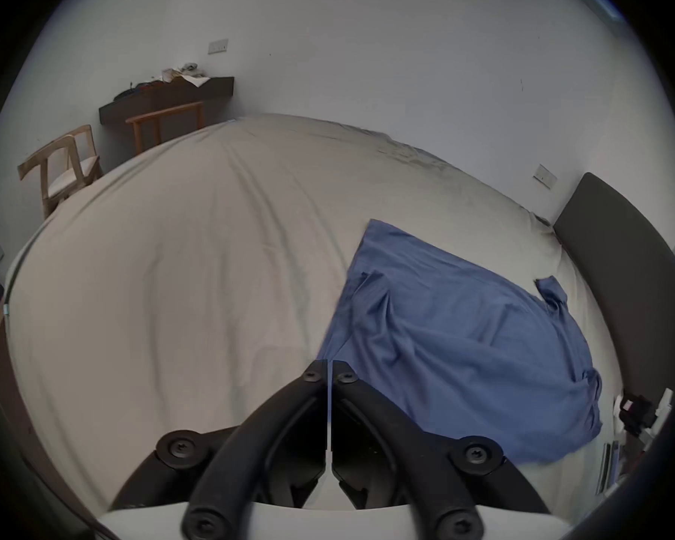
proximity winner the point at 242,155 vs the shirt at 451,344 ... the shirt at 451,344
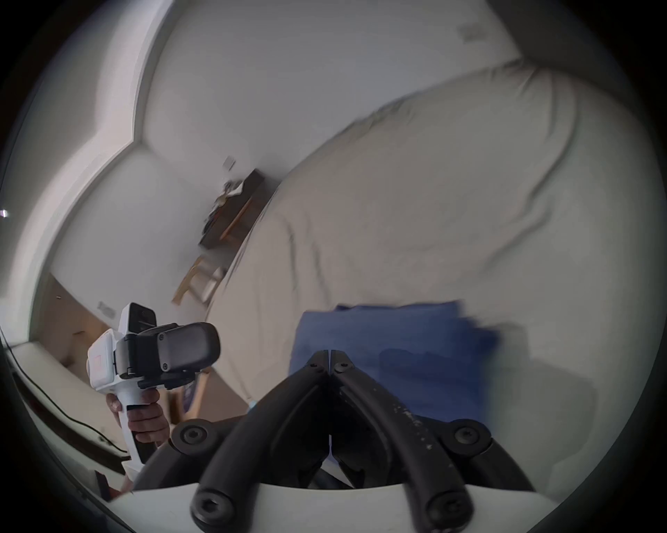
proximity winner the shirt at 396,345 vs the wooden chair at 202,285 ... the shirt
